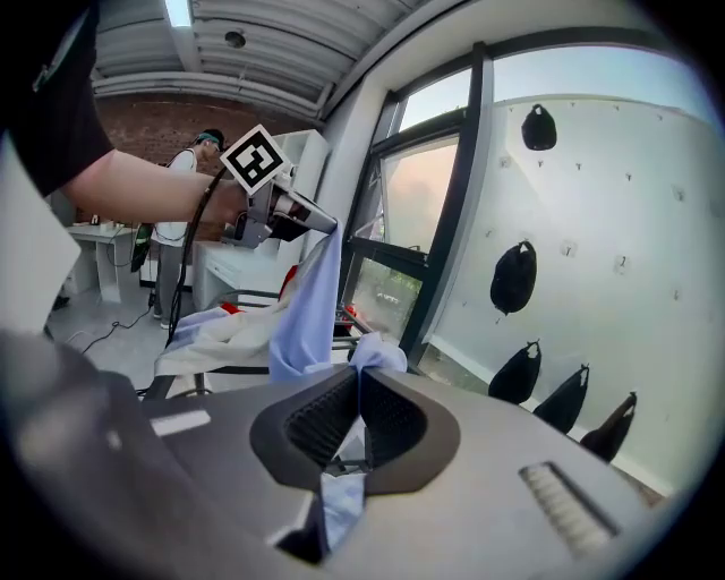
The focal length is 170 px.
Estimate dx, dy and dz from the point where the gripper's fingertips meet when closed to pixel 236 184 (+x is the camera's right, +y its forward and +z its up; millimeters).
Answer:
(-161, 70, 183)

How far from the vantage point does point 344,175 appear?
1.21 m

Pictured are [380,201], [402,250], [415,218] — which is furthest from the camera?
[380,201]

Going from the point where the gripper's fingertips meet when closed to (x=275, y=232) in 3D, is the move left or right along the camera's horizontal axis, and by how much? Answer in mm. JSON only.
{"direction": "left", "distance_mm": 135}

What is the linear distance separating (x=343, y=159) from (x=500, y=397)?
165.7cm

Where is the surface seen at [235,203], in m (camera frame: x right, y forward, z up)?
(-0.174, 0.188, 0.107)

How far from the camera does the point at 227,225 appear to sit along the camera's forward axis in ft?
0.65

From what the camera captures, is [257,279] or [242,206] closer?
[242,206]

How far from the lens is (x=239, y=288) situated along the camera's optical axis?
1.02 meters

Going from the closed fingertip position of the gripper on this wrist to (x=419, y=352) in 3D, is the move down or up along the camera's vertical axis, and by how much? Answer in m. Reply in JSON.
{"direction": "down", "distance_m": 0.283}

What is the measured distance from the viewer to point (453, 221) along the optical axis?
608 millimetres

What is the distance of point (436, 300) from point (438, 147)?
3.020 feet

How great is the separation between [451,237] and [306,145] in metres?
1.27

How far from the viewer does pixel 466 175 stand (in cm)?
56.0

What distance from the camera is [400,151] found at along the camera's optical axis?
1.03 m

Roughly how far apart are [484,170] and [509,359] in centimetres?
75.8

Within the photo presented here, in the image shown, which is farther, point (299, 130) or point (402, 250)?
point (299, 130)

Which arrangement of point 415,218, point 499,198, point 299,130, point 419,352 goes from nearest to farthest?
1. point 499,198
2. point 419,352
3. point 415,218
4. point 299,130

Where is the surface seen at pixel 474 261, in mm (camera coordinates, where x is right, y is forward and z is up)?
(450, 621, 85)

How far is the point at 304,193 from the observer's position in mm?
1269

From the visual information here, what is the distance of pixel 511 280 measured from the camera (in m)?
0.49

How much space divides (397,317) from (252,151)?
1023 mm

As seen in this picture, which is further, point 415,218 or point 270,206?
point 415,218

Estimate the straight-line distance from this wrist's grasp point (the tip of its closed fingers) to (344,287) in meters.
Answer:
1.40

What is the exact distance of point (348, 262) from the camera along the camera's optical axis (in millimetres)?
1445

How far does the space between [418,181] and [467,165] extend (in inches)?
18.54

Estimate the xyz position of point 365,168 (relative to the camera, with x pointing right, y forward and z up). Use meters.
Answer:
(0.016, 1.246, 0.930)
